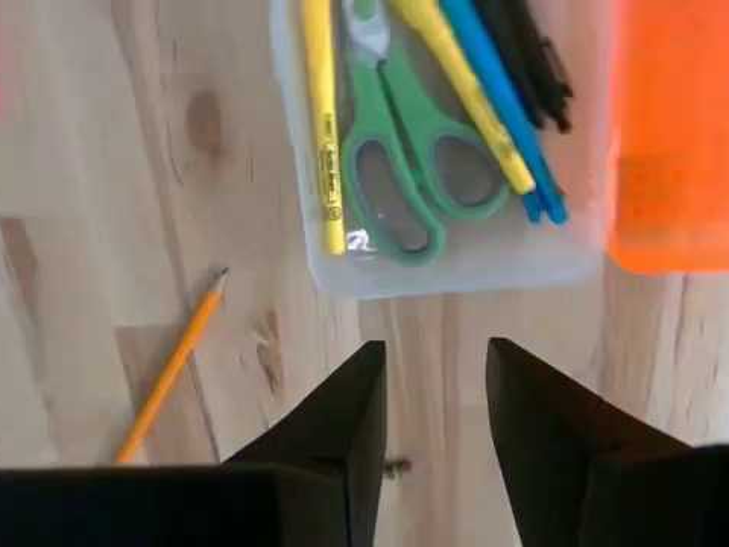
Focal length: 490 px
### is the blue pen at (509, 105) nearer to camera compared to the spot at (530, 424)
no

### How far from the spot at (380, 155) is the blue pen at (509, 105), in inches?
2.4 in

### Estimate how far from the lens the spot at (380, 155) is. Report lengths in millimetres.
224 mm

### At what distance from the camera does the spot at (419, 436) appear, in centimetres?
28.6 cm

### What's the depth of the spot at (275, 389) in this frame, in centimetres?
27.7 cm

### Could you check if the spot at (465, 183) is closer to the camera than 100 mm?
no

